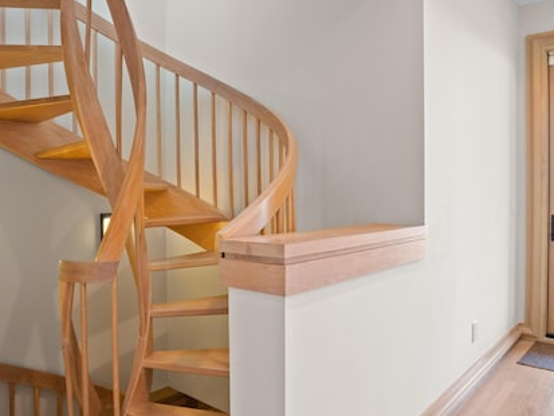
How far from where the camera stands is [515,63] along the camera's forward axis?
327 cm

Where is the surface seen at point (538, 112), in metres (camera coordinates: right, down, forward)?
(1.93, -0.71, 3.24)

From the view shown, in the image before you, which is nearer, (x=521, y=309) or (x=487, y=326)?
(x=487, y=326)

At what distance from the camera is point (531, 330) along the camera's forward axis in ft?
11.0

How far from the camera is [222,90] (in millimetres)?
2777

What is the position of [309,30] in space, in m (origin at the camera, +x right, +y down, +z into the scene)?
(0.19, -1.02, 2.56)

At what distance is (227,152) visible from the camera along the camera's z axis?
10.1 feet

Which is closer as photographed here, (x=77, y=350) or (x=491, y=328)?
(x=77, y=350)

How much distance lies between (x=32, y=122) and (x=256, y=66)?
134 cm

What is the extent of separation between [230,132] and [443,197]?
4.27ft

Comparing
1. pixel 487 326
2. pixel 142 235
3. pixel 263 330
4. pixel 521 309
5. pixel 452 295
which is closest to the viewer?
pixel 263 330

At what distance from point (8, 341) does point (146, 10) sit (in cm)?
245

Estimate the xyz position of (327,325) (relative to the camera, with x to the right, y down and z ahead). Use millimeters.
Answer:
(172, 388, 1546)

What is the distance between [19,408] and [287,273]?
2.46 meters

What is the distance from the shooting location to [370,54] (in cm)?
224

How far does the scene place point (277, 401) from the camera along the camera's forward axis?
142 centimetres

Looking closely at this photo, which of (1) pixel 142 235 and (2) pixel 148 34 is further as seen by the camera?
(2) pixel 148 34

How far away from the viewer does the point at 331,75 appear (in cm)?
243

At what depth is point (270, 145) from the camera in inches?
103

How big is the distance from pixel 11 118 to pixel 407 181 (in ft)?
6.85

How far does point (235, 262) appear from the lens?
150cm

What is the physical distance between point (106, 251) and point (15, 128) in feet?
3.95

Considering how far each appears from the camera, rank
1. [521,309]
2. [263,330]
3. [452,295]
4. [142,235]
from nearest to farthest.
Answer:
[263,330] → [142,235] → [452,295] → [521,309]
